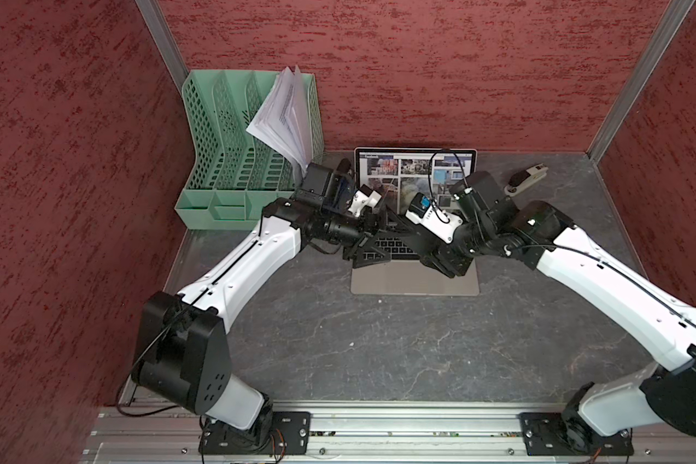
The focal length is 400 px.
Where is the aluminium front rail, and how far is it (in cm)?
(444, 437), 76.8 cm
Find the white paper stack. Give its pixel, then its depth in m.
(285, 119), 0.893 m
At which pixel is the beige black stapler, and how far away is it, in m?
(519, 180), 1.110 m
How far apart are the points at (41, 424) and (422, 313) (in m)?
0.703
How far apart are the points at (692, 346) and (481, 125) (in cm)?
86.4
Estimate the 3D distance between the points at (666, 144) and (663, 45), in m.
0.242
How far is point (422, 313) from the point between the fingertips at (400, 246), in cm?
23.5
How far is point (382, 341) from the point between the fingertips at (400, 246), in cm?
24.9
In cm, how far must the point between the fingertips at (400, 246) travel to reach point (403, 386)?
29.9
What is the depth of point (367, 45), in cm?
98.5
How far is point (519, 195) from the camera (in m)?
1.133
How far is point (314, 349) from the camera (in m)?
0.856
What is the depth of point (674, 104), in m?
0.938
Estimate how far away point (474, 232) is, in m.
0.617
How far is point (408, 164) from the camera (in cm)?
98.9
